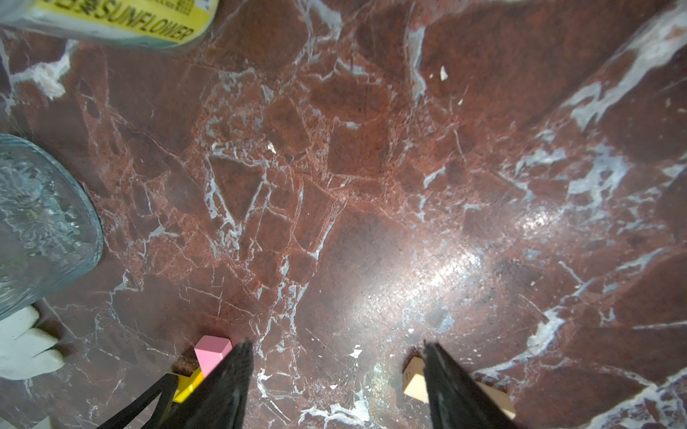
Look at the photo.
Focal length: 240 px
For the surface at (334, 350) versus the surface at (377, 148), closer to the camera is the surface at (377, 148).
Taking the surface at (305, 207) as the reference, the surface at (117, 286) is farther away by 77 mm.
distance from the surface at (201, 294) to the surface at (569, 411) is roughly 315 mm
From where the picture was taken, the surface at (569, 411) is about 184 mm away.
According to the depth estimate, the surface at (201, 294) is 224 mm from the camera.
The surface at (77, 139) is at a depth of 188 mm.
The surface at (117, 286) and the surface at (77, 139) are 138 mm apart.
